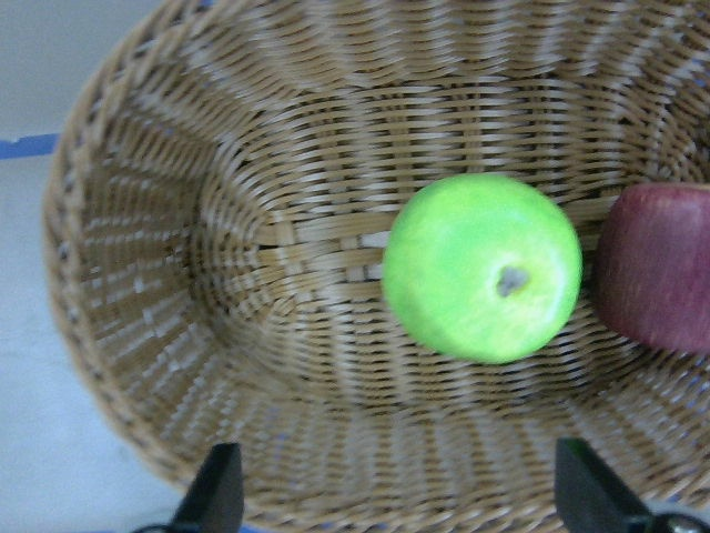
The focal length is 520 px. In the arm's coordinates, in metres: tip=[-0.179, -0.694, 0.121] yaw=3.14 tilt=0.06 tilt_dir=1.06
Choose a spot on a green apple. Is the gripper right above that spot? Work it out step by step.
Green apple: at (482, 269)
Where the gripper would land: (386, 342)
Offset right in the picture ≈ 0.033 m
Offset up in the picture ≈ 0.051 m
Picture right, in the arm's axes = (cos(yaw), sin(yaw)) = (cos(3.14), sin(3.14)) = (-1.000, 0.002)
Picture up, in the arm's axes = (-sin(yaw), cos(yaw)) = (-0.002, -1.000)
Move = offset right * picture right + offset up * picture up = 0.033 * (-1.000, 0.002) + 0.051 * (-0.002, -1.000) = (-0.033, -0.051) m
Target = tip + move = (-0.179, -0.694) + (-0.033, -0.051) = (-0.212, -0.745) m
Length of the move = sqrt((-0.033)^2 + (-0.051)^2) = 0.061 m
Lined up (within 0.02 m)? 0.061 >= 0.02, so no
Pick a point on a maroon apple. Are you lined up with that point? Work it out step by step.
Maroon apple: at (651, 261)
Where the gripper would land: (386, 342)
Offset right in the picture ≈ 0.103 m
Offset up in the picture ≈ 0.049 m
Picture right, in the arm's axes = (cos(yaw), sin(yaw)) = (cos(3.14), sin(3.14)) = (-1.000, 0.002)
Picture up, in the arm's axes = (-sin(yaw), cos(yaw)) = (-0.002, -1.000)
Move = offset right * picture right + offset up * picture up = 0.103 * (-1.000, 0.002) + 0.049 * (-0.002, -1.000) = (-0.103, -0.049) m
Target = tip + move = (-0.179, -0.694) + (-0.103, -0.049) = (-0.282, -0.743) m
Length of the move = sqrt((-0.103)^2 + (-0.049)^2) = 0.114 m
Lined up (within 0.02 m)? 0.114 >= 0.02, so no
